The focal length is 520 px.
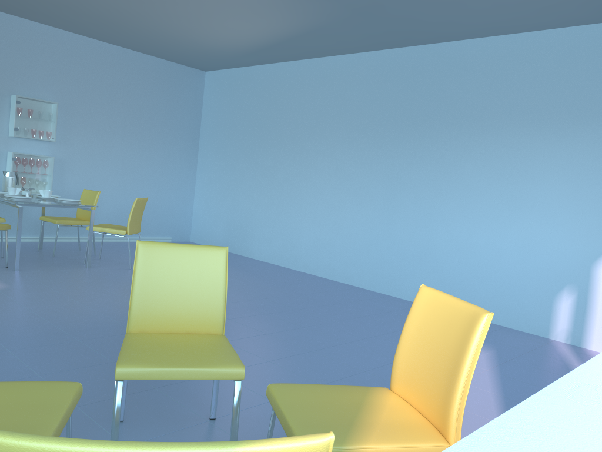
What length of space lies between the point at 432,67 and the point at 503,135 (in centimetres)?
106

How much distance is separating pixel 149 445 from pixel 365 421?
3.13ft

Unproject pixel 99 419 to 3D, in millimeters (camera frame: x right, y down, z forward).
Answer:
(-767, 738, 1985)

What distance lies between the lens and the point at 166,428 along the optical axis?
6.47ft

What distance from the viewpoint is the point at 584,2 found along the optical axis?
3.75 m

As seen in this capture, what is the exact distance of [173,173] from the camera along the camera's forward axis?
24.3 ft

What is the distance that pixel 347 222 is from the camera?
18.3 feet

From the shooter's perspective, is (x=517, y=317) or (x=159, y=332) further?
(x=517, y=317)

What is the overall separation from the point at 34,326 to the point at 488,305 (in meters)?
3.44

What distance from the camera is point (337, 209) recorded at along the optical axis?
568cm

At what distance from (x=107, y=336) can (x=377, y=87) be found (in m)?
3.77

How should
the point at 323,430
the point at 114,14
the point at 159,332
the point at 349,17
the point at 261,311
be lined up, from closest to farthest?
the point at 323,430, the point at 159,332, the point at 261,311, the point at 349,17, the point at 114,14

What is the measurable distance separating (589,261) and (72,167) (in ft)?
18.4

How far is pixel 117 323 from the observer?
128 inches

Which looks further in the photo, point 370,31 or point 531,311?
point 370,31

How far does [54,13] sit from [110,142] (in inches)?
66.2

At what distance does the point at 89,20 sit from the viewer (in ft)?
18.3

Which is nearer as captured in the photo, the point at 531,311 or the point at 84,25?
the point at 531,311

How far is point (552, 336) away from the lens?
405 centimetres

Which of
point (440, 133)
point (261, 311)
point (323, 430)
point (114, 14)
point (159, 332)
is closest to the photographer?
point (323, 430)

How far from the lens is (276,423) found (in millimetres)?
2114

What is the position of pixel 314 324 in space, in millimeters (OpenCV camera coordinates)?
(95, 706, 3736)

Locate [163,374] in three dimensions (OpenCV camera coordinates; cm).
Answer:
(-41, 44, 156)
